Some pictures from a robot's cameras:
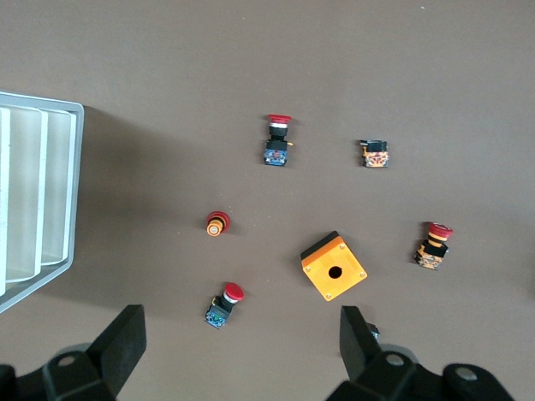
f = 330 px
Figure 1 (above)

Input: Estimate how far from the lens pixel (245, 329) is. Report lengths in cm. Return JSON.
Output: {"value_cm": 61.4}
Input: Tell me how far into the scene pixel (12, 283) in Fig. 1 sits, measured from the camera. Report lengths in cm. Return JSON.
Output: {"value_cm": 46.9}
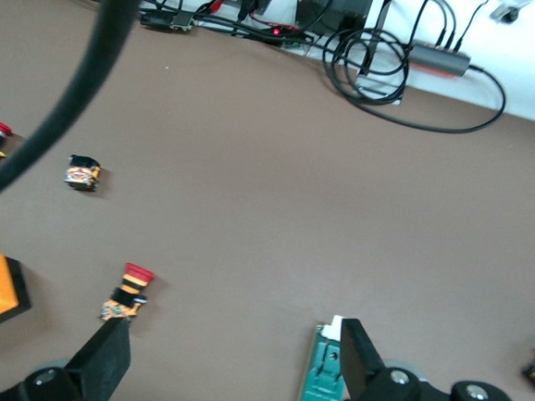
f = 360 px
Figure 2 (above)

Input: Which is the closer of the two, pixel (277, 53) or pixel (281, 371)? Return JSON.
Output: {"value": "pixel (281, 371)"}
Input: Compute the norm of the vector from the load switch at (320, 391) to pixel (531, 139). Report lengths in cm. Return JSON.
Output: {"value_cm": 49.7}
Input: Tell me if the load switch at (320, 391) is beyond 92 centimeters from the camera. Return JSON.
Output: {"value": false}
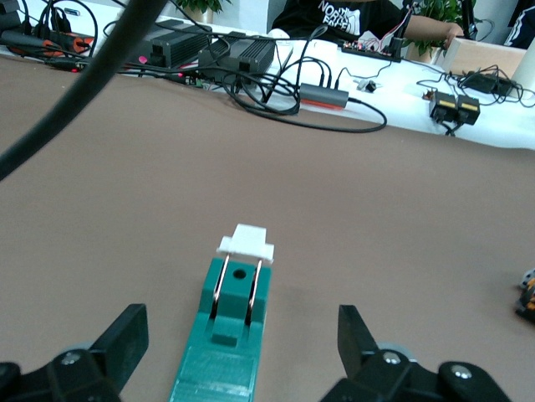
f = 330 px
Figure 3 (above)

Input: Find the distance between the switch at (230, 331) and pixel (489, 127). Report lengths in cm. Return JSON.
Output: {"value_cm": 72.4}
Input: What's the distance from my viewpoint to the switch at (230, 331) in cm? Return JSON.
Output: {"value_cm": 19.1}
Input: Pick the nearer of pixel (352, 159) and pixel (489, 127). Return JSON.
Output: {"value": "pixel (352, 159)"}
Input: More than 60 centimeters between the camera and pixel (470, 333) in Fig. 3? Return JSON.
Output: {"value": false}
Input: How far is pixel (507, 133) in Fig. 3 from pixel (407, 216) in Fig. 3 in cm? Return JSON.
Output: {"value_cm": 46.7}
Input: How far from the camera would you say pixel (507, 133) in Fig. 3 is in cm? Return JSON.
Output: {"value_cm": 65.8}
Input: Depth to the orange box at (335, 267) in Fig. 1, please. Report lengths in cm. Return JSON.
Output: {"value_cm": 52.6}
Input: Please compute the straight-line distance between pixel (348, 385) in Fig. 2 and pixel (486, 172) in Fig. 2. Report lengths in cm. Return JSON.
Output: {"value_cm": 51.2}
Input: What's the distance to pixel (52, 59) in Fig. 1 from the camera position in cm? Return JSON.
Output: {"value_cm": 52.2}
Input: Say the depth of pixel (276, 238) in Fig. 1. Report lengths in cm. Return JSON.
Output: {"value_cm": 57.6}
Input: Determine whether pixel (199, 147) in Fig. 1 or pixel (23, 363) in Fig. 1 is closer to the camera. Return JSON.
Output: {"value": "pixel (199, 147) in Fig. 1"}
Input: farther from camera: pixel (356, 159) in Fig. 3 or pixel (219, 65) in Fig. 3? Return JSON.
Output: {"value": "pixel (219, 65) in Fig. 3"}
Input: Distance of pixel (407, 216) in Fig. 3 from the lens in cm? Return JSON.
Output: {"value_cm": 36.8}
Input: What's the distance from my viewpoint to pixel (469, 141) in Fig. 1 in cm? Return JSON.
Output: {"value_cm": 53.7}
